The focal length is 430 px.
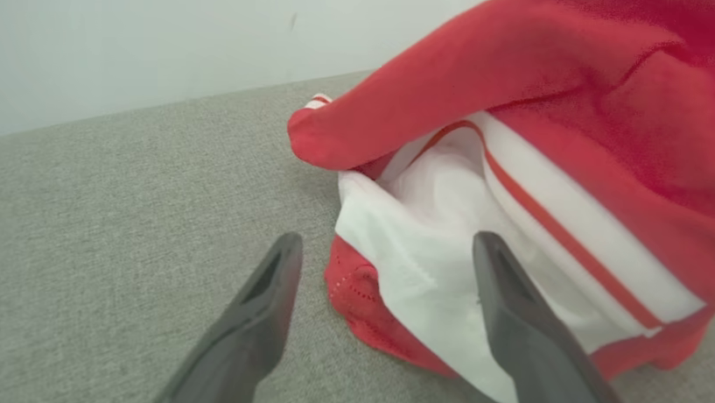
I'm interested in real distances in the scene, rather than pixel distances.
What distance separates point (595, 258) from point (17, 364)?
0.177 metres

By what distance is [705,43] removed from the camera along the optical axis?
3.70 inches

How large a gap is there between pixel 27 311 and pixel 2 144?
14.2 centimetres

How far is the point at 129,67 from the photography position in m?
0.433

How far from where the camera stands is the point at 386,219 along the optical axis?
138mm

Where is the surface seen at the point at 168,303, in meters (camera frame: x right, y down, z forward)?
(-0.069, 0.037, 0.155)

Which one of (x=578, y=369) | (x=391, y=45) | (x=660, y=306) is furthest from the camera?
(x=391, y=45)

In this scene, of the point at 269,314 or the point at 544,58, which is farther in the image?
the point at 544,58

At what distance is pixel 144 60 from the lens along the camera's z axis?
0.436 m

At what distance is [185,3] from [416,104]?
377 mm

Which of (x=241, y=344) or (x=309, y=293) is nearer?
(x=241, y=344)

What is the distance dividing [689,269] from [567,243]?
0.027m

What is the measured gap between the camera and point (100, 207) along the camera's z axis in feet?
0.648

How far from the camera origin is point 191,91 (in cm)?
46.9

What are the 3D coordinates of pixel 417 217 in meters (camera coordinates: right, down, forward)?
(0.019, 0.005, 0.136)

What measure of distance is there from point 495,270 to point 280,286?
0.049m

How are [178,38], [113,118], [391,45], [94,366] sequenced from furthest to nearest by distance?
[391,45] > [178,38] > [113,118] > [94,366]

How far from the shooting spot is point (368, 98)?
0.151 m

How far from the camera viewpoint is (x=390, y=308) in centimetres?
13.1

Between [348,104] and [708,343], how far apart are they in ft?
0.553

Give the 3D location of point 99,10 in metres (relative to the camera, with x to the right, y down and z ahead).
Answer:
(-0.231, -0.171, 0.399)

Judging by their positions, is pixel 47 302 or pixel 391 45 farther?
pixel 391 45

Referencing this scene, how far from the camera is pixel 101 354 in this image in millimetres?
139
